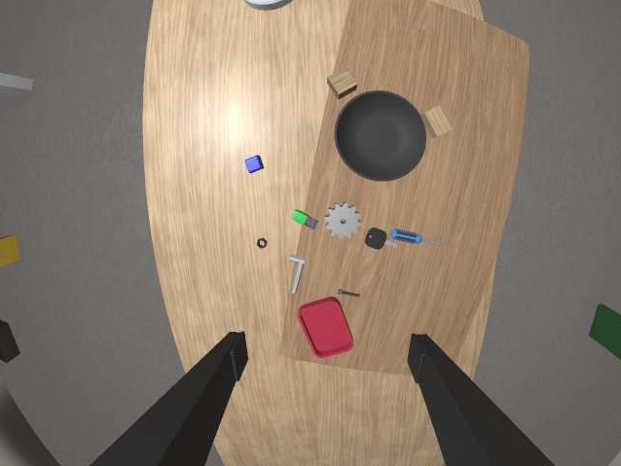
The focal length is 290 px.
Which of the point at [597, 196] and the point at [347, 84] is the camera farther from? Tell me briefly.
The point at [597, 196] is farther.
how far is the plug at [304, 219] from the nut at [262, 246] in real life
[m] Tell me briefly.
~0.072 meters
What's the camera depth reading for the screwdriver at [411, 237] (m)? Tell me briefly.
The camera is 0.370 meters from the screwdriver at [411, 237].
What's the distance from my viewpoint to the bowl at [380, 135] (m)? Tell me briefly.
It's 0.356 meters away.
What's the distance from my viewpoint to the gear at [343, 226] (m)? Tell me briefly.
Looks like 0.367 meters.
